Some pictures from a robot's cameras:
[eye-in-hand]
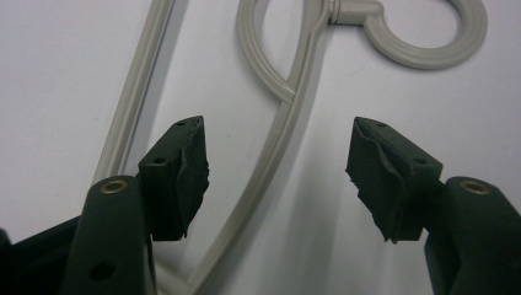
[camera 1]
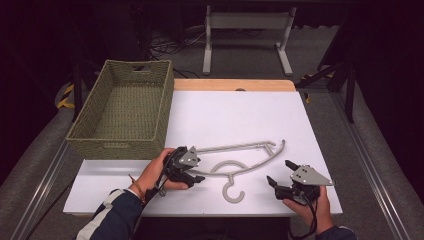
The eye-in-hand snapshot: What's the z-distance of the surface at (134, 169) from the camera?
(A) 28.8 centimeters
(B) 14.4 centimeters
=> B
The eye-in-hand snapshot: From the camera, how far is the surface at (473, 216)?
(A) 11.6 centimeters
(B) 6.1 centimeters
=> B
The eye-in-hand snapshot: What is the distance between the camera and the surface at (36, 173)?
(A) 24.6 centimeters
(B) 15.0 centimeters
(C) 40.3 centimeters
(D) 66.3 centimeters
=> B
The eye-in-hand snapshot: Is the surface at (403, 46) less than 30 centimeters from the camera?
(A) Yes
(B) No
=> A
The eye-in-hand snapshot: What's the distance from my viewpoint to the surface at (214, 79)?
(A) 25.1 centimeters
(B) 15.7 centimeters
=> B
